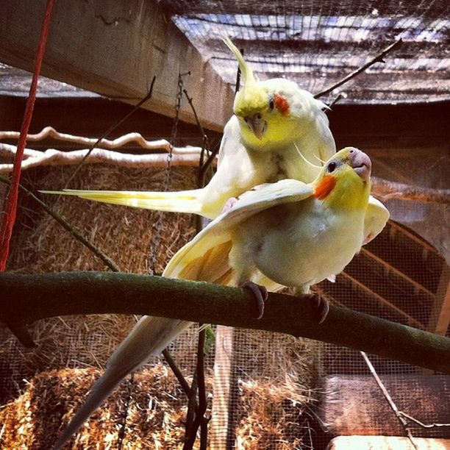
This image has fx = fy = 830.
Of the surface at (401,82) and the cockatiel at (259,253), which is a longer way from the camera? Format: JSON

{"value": "surface at (401,82)"}

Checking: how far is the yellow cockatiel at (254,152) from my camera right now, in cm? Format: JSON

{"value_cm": 69.3}

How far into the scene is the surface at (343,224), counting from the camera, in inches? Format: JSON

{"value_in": 23.9}

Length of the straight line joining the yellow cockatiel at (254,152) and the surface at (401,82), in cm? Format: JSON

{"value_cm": 40.8}

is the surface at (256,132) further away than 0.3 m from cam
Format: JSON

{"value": true}

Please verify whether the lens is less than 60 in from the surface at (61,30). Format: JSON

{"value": true}

